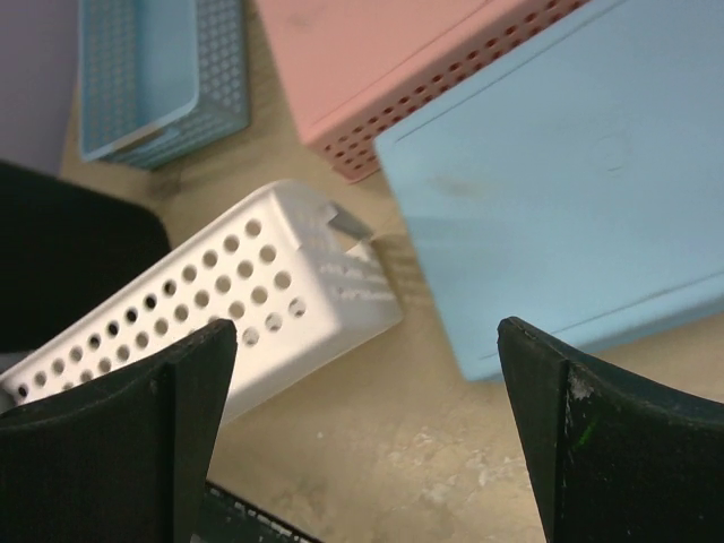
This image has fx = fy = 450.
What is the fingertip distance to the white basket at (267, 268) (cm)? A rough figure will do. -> ~9cm.
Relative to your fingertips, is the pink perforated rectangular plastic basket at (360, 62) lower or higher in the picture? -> Higher.
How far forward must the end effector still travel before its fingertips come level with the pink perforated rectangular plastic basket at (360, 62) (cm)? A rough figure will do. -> ~27cm.
